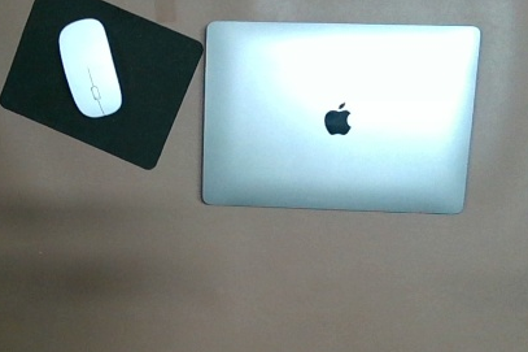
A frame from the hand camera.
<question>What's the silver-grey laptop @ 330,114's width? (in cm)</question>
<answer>Something like 20.7 cm.</answer>
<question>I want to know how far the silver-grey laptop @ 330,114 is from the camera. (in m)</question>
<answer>Around 0.572 m.</answer>
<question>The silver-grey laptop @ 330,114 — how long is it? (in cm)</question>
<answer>29.9 cm.</answer>
